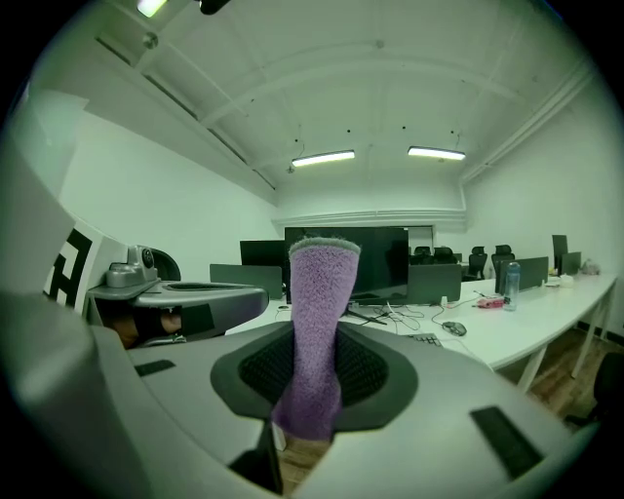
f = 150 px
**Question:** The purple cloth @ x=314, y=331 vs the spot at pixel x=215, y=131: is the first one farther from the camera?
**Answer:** no

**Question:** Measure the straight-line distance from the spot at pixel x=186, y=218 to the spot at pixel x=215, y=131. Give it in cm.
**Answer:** Looks like 185.0 centimeters.

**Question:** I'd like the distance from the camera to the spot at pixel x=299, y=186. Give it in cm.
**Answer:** The depth is 413.8 centimeters.

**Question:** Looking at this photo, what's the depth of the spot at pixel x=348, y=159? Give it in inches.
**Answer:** It's about 124.8 inches away.

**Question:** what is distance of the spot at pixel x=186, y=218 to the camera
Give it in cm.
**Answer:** Looks like 183.1 centimeters.

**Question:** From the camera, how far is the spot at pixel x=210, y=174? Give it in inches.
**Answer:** It's 87.1 inches away.

